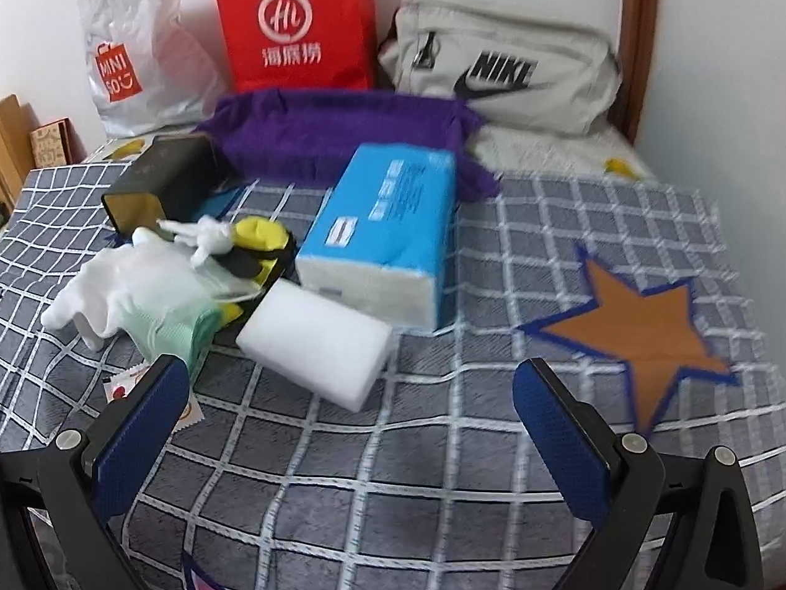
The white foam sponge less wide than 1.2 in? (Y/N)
N
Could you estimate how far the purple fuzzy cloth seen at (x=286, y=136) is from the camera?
about 19.4 in
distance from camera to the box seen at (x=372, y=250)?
about 9.1 in
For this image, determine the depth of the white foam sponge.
about 8.2 in
